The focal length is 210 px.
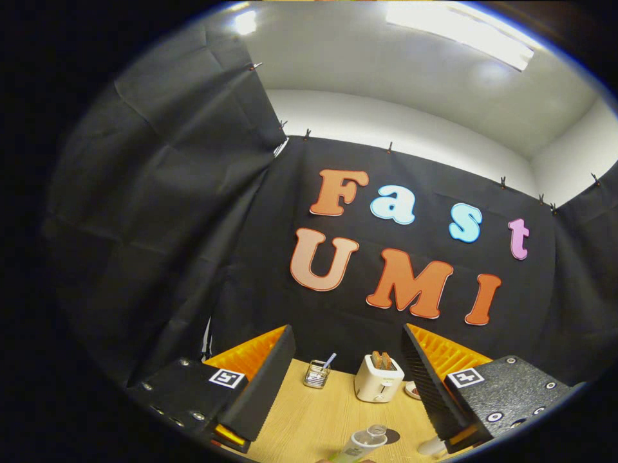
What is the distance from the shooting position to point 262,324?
0.881 metres

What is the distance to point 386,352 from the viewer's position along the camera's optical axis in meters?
0.696

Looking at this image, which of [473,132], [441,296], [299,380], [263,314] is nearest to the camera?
[299,380]

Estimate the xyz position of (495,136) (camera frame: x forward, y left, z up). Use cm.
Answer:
(159.1, -223.0, 147.4)

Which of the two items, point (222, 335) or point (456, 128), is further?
point (456, 128)

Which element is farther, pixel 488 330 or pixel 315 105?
pixel 315 105

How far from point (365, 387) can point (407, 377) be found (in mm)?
377

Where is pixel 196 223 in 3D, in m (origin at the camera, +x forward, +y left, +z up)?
(0.783, 0.468, 0.042)

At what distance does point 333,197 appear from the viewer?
1040 mm

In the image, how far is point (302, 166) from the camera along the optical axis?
1184mm

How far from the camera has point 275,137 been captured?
1.224 meters

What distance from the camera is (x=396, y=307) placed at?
0.756 metres

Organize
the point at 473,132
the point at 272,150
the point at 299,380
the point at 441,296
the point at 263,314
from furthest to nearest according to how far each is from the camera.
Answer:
the point at 473,132 → the point at 272,150 → the point at 263,314 → the point at 441,296 → the point at 299,380

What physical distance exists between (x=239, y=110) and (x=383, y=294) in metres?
1.198

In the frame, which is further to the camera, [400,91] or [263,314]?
[400,91]

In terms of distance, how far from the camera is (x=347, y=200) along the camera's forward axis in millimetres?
1017

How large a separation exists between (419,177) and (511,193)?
681 mm

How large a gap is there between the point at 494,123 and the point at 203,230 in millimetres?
3046

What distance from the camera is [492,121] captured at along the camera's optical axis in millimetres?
1422

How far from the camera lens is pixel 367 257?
87.1 cm

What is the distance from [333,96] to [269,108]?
5.352 feet

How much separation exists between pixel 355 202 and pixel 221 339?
1034mm

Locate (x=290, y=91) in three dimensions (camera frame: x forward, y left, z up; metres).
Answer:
(2.326, 0.387, 2.235)
